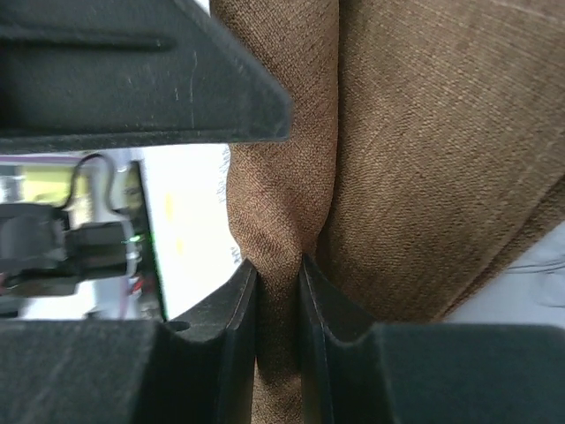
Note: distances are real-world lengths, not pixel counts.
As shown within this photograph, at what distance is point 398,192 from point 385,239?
0.017 m

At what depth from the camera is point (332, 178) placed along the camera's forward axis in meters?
0.126

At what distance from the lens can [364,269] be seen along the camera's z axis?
0.124 meters

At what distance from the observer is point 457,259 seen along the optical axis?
0.322 ft

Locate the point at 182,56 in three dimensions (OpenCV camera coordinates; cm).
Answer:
(-2.4, -3.8, 8.3)

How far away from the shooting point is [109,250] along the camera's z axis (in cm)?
35.7

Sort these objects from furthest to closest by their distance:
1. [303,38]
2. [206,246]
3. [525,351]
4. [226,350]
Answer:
[206,246] > [303,38] > [226,350] > [525,351]

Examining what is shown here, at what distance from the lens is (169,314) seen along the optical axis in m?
0.333

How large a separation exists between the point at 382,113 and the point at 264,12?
0.050 m

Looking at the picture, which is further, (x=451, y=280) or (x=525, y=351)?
(x=451, y=280)

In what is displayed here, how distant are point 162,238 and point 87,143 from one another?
27.2 cm

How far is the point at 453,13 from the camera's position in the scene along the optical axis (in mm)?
99

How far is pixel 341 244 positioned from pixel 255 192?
1.53 inches

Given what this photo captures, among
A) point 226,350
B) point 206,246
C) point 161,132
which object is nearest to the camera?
point 226,350

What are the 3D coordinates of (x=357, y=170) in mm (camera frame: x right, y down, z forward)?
(27, -16, 123)

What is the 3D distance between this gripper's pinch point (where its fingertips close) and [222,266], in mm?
96

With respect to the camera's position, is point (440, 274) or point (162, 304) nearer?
point (440, 274)

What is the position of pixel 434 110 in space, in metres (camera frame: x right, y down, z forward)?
(0.045, -0.031, 0.101)

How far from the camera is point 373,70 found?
0.384 ft

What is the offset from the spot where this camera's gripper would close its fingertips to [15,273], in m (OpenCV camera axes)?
(-0.228, 0.030, 0.145)

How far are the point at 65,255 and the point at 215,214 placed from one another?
0.188 metres

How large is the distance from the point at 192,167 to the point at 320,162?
172 mm

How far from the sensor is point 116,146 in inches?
3.23

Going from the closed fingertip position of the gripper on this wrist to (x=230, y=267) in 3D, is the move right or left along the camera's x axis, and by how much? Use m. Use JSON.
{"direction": "left", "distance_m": 0.032}

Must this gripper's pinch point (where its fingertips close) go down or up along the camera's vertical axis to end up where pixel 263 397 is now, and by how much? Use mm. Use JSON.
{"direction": "down", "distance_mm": 44}

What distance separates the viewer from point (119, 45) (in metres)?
0.079

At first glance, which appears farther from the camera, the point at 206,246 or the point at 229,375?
the point at 206,246
